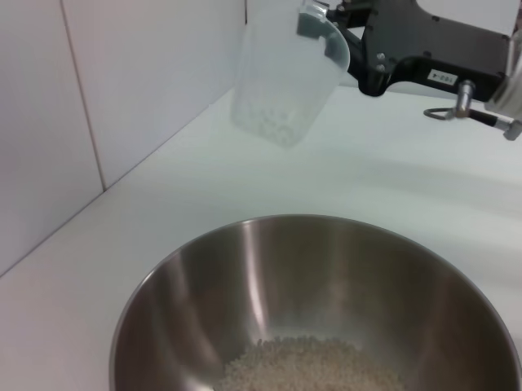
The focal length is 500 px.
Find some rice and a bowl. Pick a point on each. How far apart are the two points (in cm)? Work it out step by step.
Rice: pixel (303, 362), depth ≈ 36.4 cm
Bowl: pixel (254, 280), depth ≈ 37.9 cm
Gap in the image plane ≈ 6.8 cm
Depth gap = 37.9 - 36.4 = 1.5 cm
Straight-line distance = sqrt(gap in the image plane^2 + depth gap^2) = sqrt(6.8^2 + 1.5^2) = 7.0 cm
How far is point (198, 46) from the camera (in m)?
0.69
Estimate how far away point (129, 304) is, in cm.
29.6
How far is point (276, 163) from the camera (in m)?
0.61
